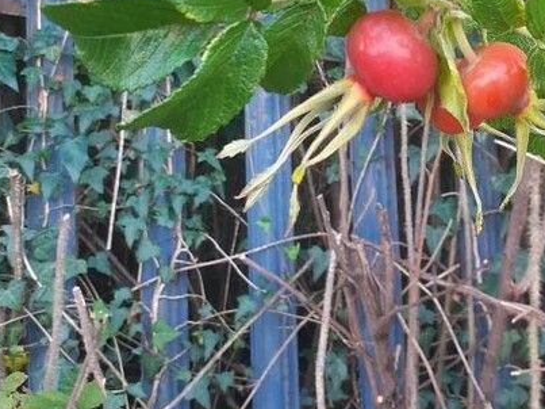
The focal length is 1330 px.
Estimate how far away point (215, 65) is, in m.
0.343
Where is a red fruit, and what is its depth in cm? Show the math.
Position in the image: (391, 57)
Opposite edges: (359, 19), (423, 95)
Apparent size = √((423 - 359)² + (95 - 19)²) = 99 px
True size ≈ 2.7 cm
Depth = focal length · true size / apparent size = 1330 · 2.7 / 99 = 36.3 cm
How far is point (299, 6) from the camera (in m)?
0.364
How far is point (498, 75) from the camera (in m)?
0.365
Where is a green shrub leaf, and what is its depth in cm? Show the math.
Position in the image: (130, 38)
Opposite edges: (46, 15), (200, 49)
Apparent size = √((200 - 46)² + (49 - 15)²) = 158 px
True size ≈ 4.2 cm
Depth = focal length · true size / apparent size = 1330 · 4.2 / 158 = 35.4 cm
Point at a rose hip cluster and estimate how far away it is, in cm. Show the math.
Position in the image: (417, 71)
Opposite edges: (346, 45), (529, 98)
Apparent size = √((529 - 346)² + (98 - 45)²) = 191 px
True size ≈ 5.3 cm
Depth = focal length · true size / apparent size = 1330 · 5.3 / 191 = 36.9 cm
